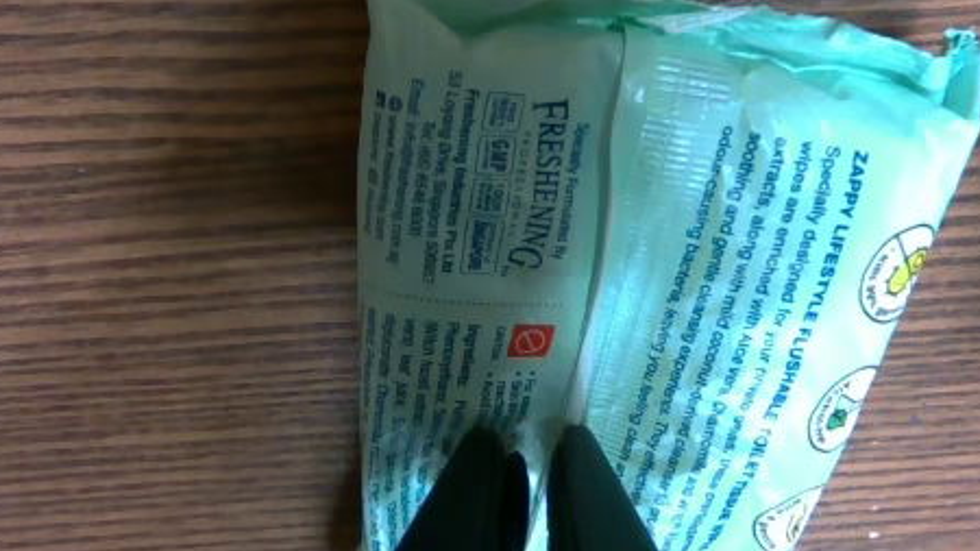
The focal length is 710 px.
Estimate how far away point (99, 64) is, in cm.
10.1
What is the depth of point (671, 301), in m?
0.083
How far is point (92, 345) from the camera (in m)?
0.119
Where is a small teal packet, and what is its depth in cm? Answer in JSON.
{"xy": [660, 168], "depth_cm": 7.6}
